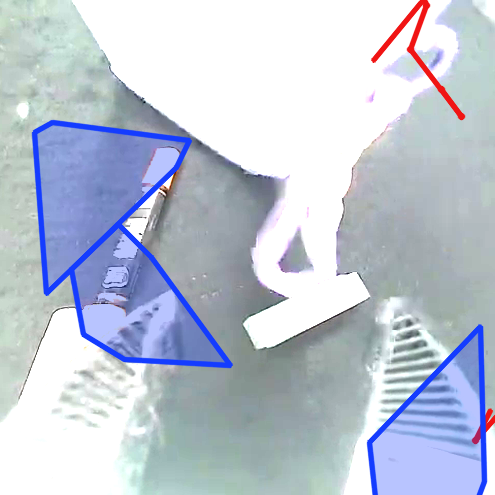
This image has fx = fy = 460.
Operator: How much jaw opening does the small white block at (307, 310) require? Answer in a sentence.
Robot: The true width of the small white block at (307, 310) is 17 millimetres.
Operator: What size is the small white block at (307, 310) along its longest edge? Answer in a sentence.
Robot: The estimated length of the small white block at (307, 310) is 68 millimetres.
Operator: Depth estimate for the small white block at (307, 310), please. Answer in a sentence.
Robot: In this image, the depth of the small white block at (307, 310) is roughly 237 millimetres.
